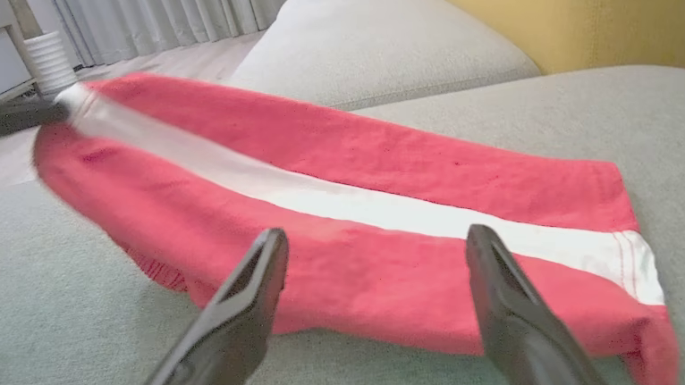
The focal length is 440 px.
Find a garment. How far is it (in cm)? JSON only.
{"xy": [188, 162], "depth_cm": 23.7}
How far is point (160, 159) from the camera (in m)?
0.229
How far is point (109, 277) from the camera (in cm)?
27.9
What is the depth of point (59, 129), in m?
0.223
